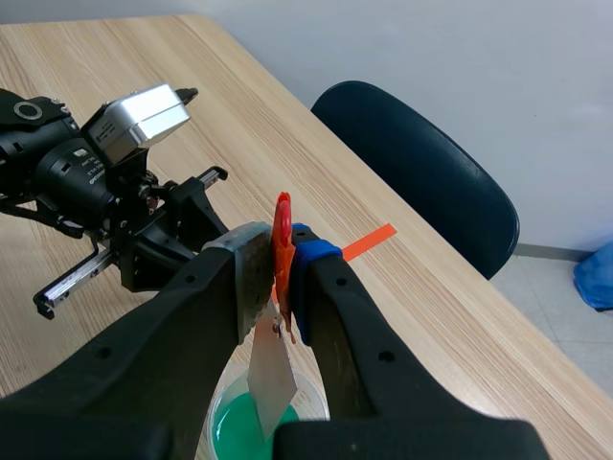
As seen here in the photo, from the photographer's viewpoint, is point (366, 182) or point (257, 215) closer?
point (257, 215)

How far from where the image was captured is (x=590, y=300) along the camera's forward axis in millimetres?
1609

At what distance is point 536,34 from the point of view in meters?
0.894

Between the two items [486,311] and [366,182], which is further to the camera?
[366,182]

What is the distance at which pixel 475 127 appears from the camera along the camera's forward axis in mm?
1109

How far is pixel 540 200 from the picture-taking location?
1393mm

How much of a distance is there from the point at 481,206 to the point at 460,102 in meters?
0.576

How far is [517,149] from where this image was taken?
1186 mm

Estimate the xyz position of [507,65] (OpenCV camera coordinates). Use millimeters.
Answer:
(503, -420, 956)

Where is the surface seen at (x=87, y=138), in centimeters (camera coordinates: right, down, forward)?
(-12.3, -4.9, 20.3)

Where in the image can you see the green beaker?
(235,425)

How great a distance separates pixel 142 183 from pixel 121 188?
13 millimetres

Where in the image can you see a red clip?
(283,235)

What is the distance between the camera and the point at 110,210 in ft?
0.781

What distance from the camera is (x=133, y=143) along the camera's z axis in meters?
0.192

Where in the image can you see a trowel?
(271, 368)

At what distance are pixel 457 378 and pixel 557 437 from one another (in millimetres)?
129

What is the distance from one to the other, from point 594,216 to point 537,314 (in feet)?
1.496

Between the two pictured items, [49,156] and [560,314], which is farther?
[560,314]

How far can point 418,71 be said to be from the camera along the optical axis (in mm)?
957
